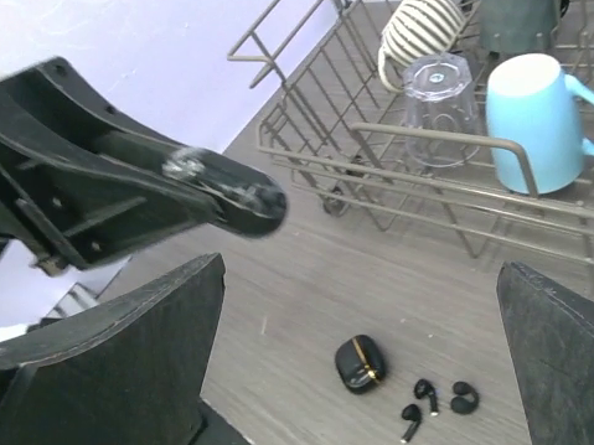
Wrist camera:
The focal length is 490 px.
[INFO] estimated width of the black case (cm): 4.4
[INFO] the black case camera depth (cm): 43.8
